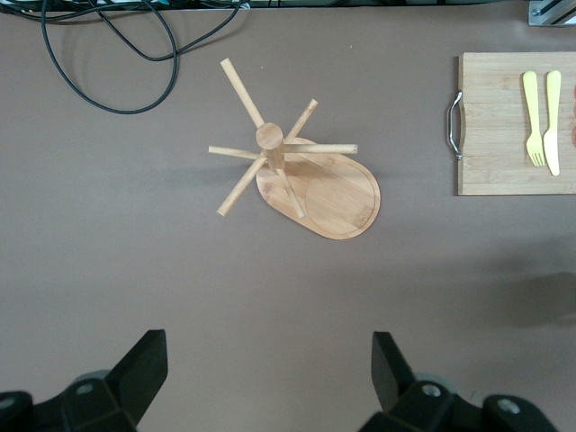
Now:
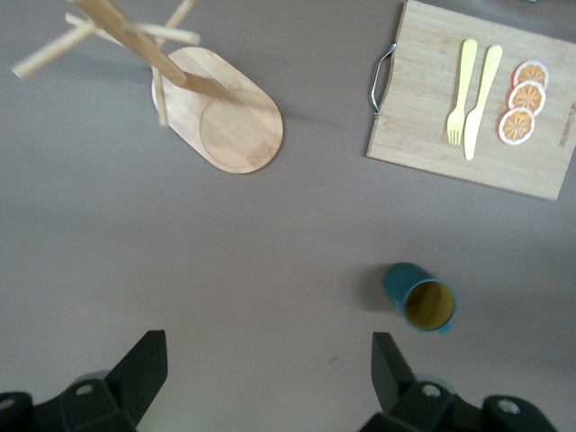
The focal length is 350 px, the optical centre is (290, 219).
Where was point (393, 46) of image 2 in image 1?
[459, 94]
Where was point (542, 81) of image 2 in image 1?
out of view
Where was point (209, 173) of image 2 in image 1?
[320, 244]
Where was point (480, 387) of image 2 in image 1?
out of view
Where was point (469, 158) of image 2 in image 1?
[556, 174]
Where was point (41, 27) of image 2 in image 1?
[154, 154]
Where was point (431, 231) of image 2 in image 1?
[536, 249]
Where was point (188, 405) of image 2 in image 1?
out of view
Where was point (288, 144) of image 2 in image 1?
[385, 201]
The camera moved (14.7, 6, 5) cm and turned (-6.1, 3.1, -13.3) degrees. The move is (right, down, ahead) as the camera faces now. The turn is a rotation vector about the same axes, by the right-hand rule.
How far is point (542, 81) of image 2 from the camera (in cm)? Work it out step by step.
Same point in image 1: out of view, so can't triangulate
Estimated depth ≈ 54.2 cm
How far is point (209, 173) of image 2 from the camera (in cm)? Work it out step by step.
Same point in image 1: (320, 244)
Lens distortion: small
Corrected for the turn = (320, 244) rotated by (6.1, -3.1, 13.3) degrees = (299, 211)
Parallax in x = 299 - 209 = 90 px
Pixels from centre = 299 - 290 = 9 px
Depth = (focal length × move right - pixels from centre × move ahead) / parallax = (350 × 14.7 - 9 × 5) / 90 = (5145 - 45) / 90 = 5100 / 90 = 56.7 cm
